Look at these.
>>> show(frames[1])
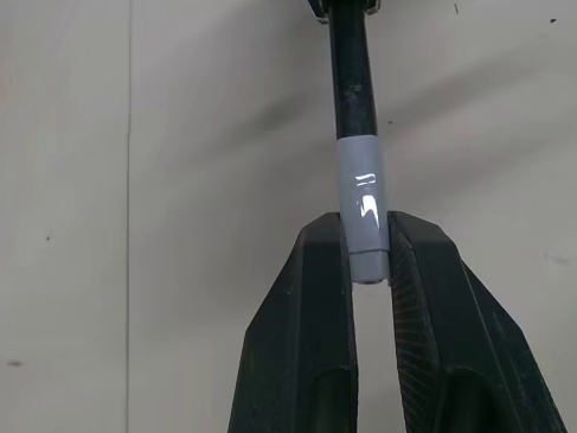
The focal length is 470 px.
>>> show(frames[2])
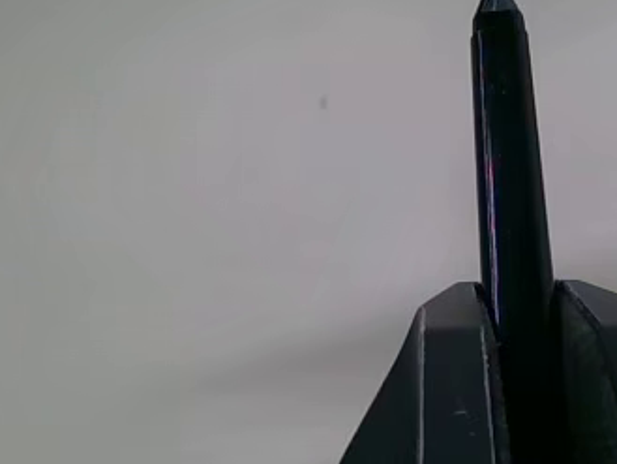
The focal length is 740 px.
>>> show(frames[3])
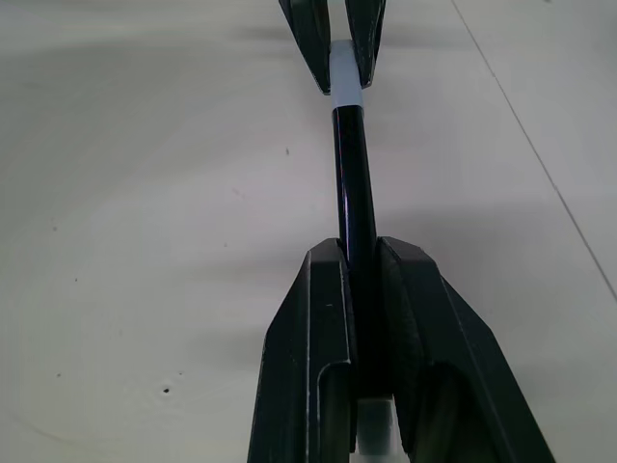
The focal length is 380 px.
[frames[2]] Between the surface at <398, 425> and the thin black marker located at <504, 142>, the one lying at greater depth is the thin black marker located at <504, 142>.
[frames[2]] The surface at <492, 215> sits 9.2cm from the camera.
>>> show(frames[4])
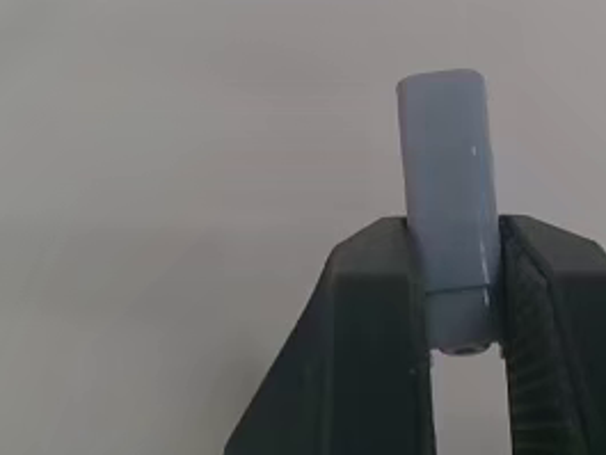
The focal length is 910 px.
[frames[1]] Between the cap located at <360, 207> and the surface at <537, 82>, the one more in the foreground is the cap located at <360, 207>.
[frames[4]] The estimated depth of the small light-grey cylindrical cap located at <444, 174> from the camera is 9.3cm.
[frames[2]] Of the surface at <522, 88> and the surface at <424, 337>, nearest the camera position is the surface at <424, 337>.
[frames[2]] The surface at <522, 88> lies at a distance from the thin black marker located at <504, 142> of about 0.9cm.
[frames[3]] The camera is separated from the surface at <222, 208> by 19.8cm.
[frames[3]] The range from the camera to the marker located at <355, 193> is 9.6cm.
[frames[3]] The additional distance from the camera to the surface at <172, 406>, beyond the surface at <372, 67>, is 3.5cm.
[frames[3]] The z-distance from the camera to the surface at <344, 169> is 9.9cm.
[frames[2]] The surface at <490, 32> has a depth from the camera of 10.5cm.
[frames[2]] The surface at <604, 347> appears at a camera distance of 6.7cm.
